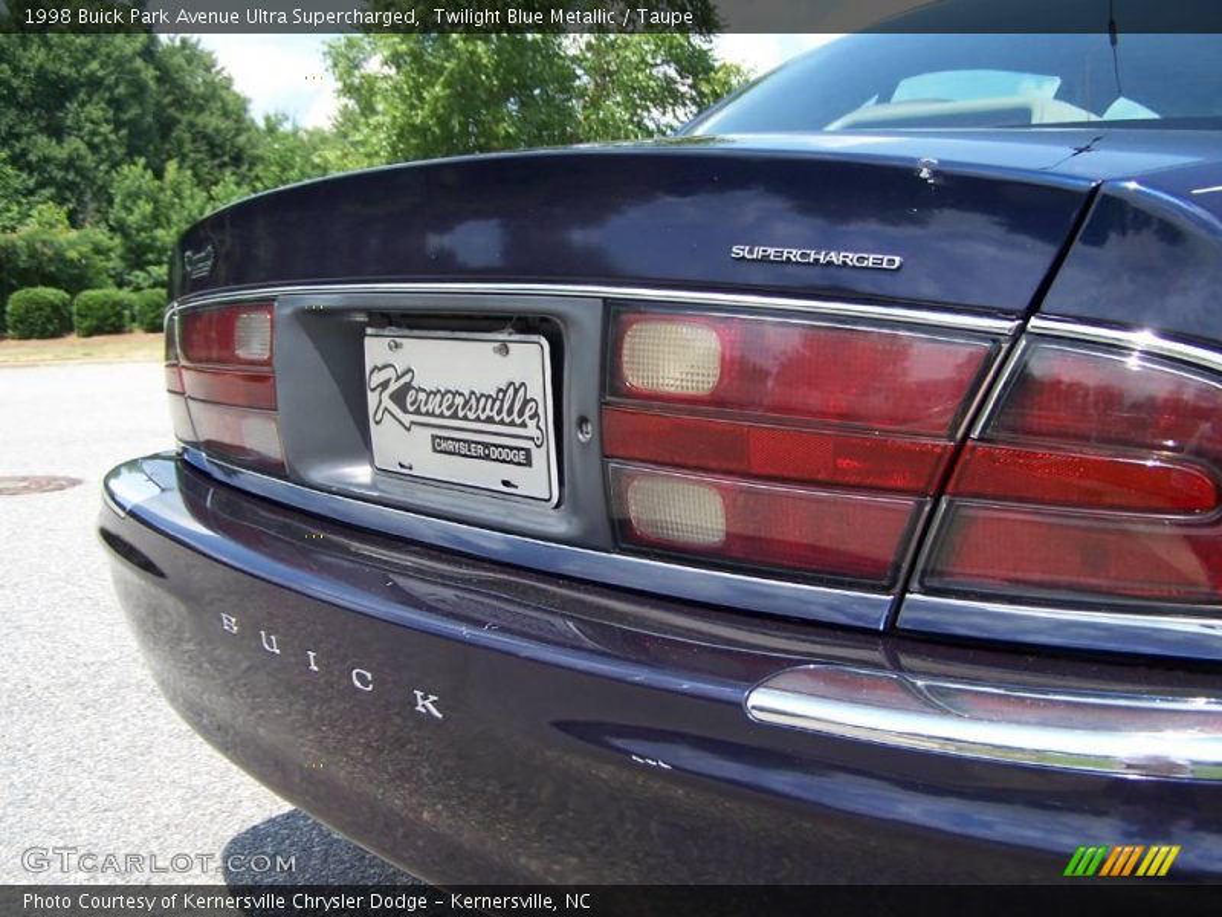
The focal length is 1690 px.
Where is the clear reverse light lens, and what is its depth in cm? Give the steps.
Position in the image: (677, 511)
Edges: (627, 497), (724, 526)
Span in the image = sqrt((724 - 627)^2 + (526 - 497)^2) = 101 px
Physical span ≈ 9.1 cm
Depth = focal length * physical span / span in the image = 1690 * 9.1 / 101 = 152.3 cm
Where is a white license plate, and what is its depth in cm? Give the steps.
Position in the image: (463, 410)
Edges: (365, 367), (555, 450)
Span in the image = sqrt((555 - 365)^2 + (450 - 367)^2) = 207 px
Physical span ≈ 20.7 cm
Depth = focal length * physical span / span in the image = 1690 * 20.7 / 207 = 169.0 cm
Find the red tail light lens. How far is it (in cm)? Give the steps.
Position in the image: (782, 439)
Edges: (605, 439), (953, 433)
Span in the image = sqrt((953 - 605)^2 + (439 - 433)^2) = 348 px
Physical span ≈ 29.4 cm
Depth = focal length * physical span / span in the image = 1690 * 29.4 / 348 = 142.8 cm
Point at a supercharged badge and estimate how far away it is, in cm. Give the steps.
Position in the image: (816, 257)
Edges: (730, 251), (903, 263)
Span in the image = sqrt((903 - 730)^2 + (263 - 251)^2) = 173 px
Physical span ≈ 14.1 cm
Depth = focal length * physical span / span in the image = 1690 * 14.1 / 173 = 137.7 cm
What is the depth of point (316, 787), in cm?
173.3
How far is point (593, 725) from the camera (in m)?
1.415
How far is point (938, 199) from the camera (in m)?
1.352
